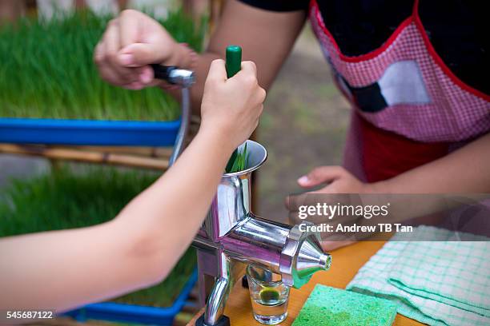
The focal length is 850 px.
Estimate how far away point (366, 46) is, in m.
1.648
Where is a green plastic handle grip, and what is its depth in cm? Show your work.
Pixel: (233, 60)
Endpoints: (230, 77), (234, 45)
Apparent size = √((234 − 230)² + (77 − 45)²) = 32 px
Real size ≈ 4.2 cm
Distance from the camera = focal length × real size ÷ apparent size = 850 × 4.2 ÷ 32 = 111.6 cm
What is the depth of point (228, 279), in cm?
120.3
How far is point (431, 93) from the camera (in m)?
1.637
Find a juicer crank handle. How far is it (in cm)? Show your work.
Pixel: (174, 75)
Endpoints: (150, 65), (194, 81)
Apparent size = √((194 − 150)² + (81 − 65)²) = 47 px
Real size ≈ 6.5 cm
Distance from the camera = focal length × real size ÷ apparent size = 850 × 6.5 ÷ 47 = 117.6 cm
